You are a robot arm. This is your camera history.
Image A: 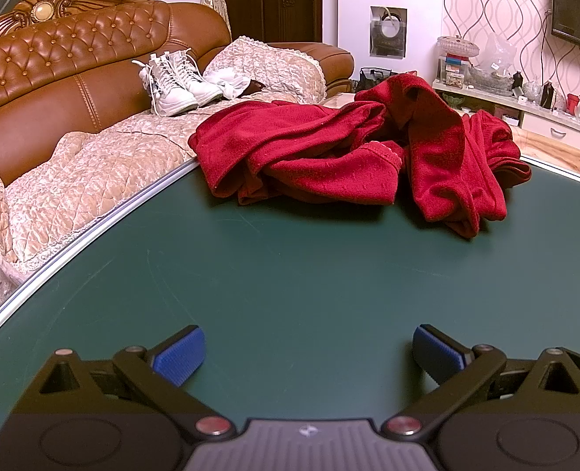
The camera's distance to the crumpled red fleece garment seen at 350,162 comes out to 205 mm.
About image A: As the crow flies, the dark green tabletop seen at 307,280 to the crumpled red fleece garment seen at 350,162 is 84 mm.
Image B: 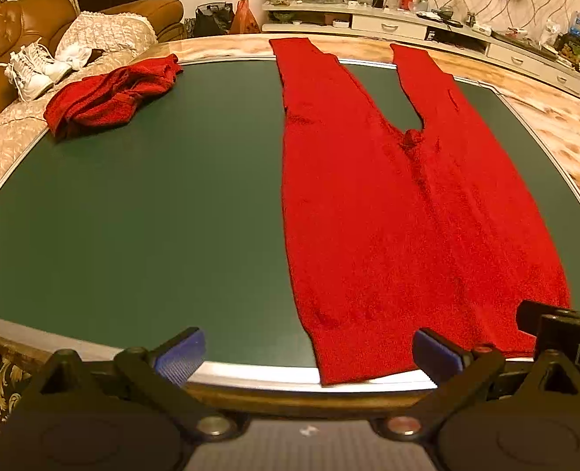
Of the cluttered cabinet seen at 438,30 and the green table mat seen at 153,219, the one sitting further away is the cluttered cabinet.
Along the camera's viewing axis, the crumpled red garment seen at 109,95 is 412 mm out.
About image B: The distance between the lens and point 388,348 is 205 mm.
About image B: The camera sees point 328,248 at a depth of 266 mm.
